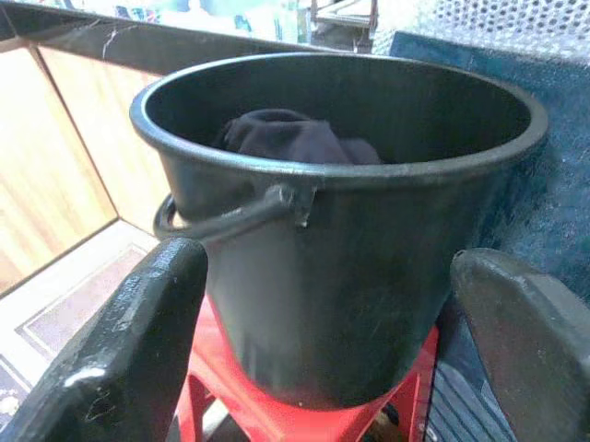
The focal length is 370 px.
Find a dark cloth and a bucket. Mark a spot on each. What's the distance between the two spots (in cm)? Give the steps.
Dark cloth: pixel (275, 133), depth ≈ 36.0 cm
Bucket: pixel (320, 237), depth ≈ 21.0 cm
Offset in the image plane ≈ 10.1 cm
Depth offset = 36.0 - 21.0 = 15.0 cm
Distance = √(offset in the image plane² + depth offset²) = √(10.1² + 15.0²) = 18.1 cm
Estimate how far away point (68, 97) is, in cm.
111.1
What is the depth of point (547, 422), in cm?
6.7
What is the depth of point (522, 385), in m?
0.07
